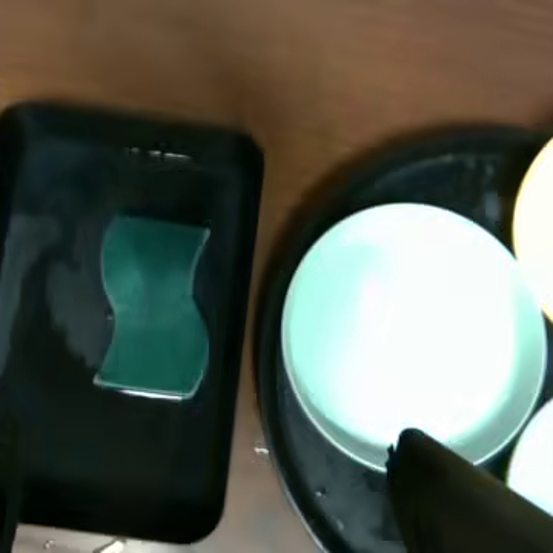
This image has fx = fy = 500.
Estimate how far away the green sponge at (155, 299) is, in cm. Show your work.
Real size ~ 11.8 cm
Opposite edges: (149, 397), (160, 221)
Size in the image = sqrt((160 - 149)**2 + (397 - 221)**2) = 176 px
Distance = focal length * real size / size in the image = 500 * 11.8 / 176 = 33.5 cm
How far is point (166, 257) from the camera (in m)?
0.34
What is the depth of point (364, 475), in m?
0.35
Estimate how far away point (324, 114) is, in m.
0.39
